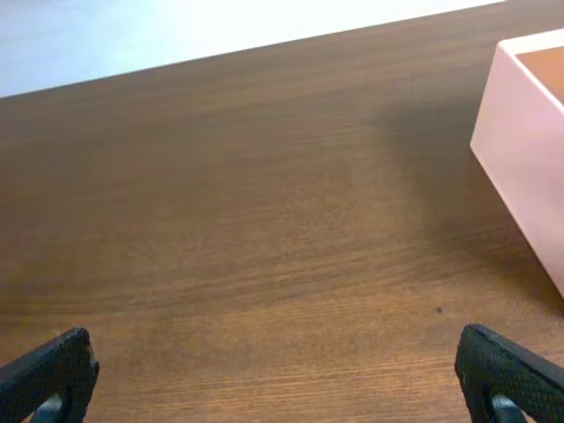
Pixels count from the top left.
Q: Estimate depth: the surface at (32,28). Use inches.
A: Approximately 21.3 inches.
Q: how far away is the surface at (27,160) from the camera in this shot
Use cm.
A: Approximately 48.1 centimetres.
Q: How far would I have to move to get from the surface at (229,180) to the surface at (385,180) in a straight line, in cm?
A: Approximately 15.4 centimetres.
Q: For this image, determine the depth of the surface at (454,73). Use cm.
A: Approximately 44.6 centimetres.
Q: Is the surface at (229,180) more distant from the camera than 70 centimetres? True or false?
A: False.
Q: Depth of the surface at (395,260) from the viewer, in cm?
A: Approximately 30.0 centimetres.
